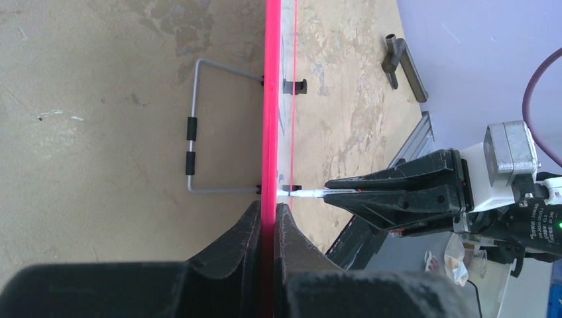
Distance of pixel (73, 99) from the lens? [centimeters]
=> About 24.9 cm.
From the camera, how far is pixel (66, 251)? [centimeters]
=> About 25.0 cm.
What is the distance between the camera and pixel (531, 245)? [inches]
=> About 10.0 in.
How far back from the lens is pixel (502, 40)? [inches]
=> About 23.6 in.
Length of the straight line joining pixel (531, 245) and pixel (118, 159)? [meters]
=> About 0.393 m.
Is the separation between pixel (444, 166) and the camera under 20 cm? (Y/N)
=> N.
